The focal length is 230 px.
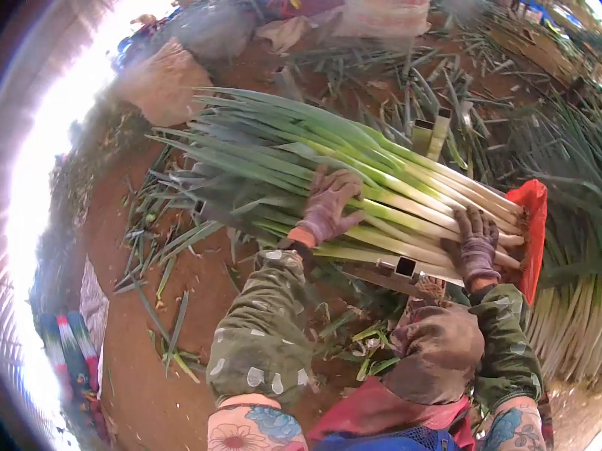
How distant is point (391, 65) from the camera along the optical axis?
0.874 meters

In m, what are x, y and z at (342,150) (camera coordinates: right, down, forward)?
(0.085, -0.159, 0.467)

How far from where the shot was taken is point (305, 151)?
0.473 meters

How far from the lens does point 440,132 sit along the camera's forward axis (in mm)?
348

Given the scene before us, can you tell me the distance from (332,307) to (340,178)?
46.6cm

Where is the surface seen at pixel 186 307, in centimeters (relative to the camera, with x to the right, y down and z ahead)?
(-53.5, 36.7, 91.9)

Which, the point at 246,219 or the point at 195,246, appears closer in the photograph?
the point at 246,219

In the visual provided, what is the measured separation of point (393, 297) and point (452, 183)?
1.318 ft

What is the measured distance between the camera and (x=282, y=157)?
48.3 cm

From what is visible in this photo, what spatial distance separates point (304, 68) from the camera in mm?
1045

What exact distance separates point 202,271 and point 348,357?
682mm

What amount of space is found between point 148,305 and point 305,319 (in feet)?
2.971

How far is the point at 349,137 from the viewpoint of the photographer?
0.471 meters

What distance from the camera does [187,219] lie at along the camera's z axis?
1020mm

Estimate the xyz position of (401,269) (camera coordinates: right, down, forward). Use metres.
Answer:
(0.134, 0.059, 0.285)

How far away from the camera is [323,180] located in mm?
433

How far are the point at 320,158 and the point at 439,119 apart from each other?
0.805ft

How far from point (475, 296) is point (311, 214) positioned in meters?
0.343

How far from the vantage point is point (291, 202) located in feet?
1.566
